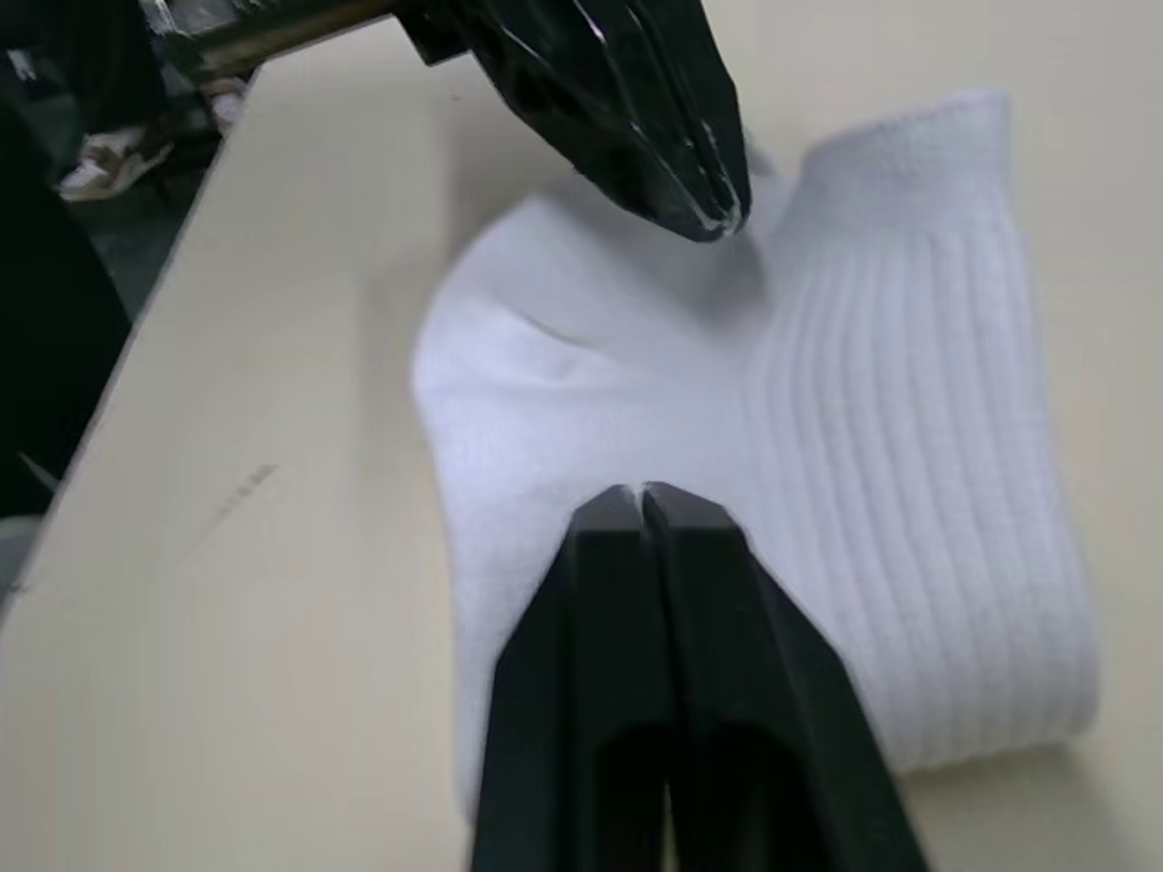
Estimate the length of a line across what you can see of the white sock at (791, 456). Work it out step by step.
True size ≈ 8.9 cm
Opposite edges: (447, 515), (1044, 414)
Size in pixels = √((1044 - 447)² + (515 - 414)²) = 605 px
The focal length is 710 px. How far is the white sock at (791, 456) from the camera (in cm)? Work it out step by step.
Depth = focal length × true size / size in pixels = 710 × 8.9 / 605 = 10.4 cm
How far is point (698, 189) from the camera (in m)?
0.104
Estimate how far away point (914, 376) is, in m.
0.104
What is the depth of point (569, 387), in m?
0.124
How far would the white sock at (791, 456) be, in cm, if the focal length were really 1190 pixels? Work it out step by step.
Depth = focal length × true size / size in pixels = 1190 × 8.9 / 605 = 17.5 cm
